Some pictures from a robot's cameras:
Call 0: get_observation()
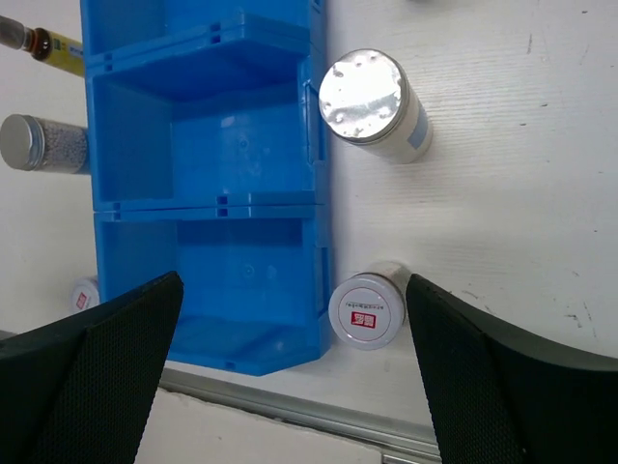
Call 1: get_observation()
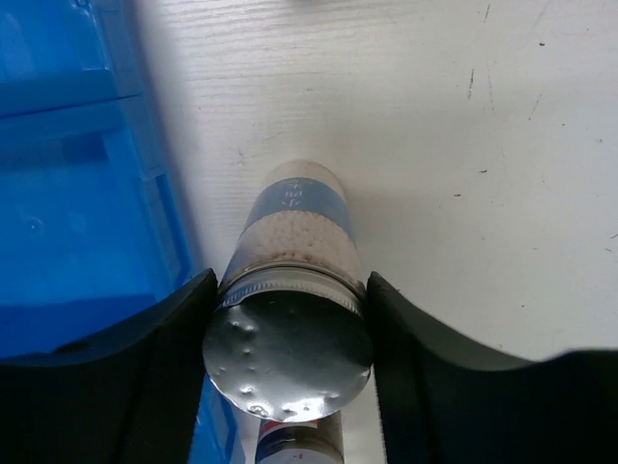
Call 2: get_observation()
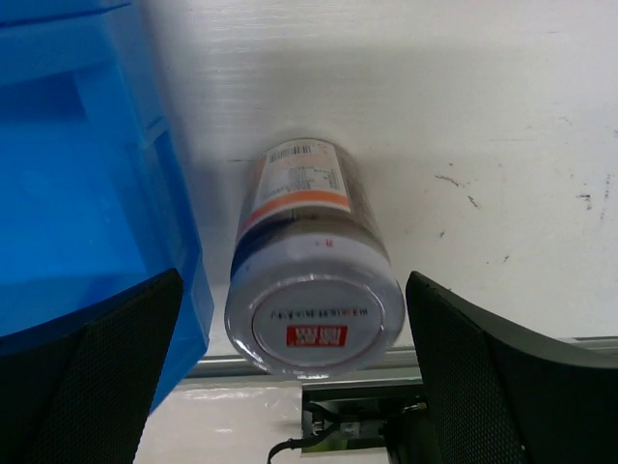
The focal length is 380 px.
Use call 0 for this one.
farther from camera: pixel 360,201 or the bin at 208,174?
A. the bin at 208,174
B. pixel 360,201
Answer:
A
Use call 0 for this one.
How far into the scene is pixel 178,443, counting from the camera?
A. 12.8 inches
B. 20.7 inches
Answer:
B
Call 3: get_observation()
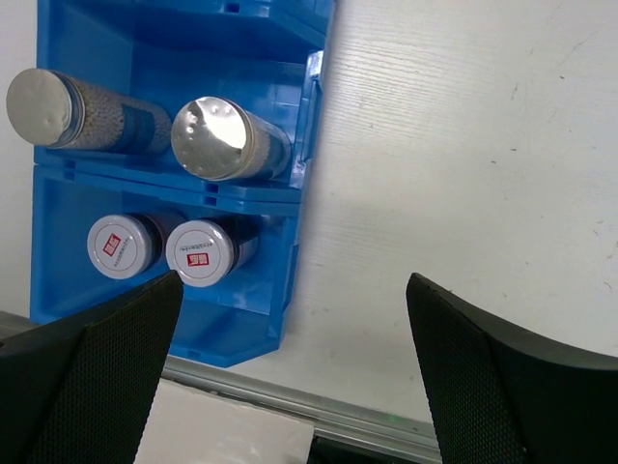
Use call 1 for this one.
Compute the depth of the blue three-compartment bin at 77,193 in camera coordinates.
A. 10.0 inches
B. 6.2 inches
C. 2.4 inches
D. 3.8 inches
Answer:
A
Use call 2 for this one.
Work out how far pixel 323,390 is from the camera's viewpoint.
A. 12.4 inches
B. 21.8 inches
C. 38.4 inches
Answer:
A
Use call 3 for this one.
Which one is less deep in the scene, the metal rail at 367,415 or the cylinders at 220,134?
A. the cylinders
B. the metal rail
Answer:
A
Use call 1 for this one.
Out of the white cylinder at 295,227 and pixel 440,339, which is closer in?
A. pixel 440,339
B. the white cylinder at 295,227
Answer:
A
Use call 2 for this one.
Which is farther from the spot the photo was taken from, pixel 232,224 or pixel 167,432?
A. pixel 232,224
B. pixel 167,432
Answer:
B
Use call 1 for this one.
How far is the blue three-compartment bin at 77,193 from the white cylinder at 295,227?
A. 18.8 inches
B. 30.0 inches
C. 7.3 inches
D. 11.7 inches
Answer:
C
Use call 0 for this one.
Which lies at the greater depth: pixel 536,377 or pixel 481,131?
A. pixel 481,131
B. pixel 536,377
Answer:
A
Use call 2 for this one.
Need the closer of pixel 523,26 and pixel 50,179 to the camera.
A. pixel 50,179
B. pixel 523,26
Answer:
B
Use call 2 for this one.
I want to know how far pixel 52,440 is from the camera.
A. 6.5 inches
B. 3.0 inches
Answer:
B
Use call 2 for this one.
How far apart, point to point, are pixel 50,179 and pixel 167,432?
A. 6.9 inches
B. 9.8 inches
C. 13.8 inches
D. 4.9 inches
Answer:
B
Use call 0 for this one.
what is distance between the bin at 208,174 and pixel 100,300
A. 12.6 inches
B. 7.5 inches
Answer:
B
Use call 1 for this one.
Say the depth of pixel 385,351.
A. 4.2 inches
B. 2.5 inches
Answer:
A
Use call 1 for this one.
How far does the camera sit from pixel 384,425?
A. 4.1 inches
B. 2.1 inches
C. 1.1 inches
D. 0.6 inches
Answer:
A
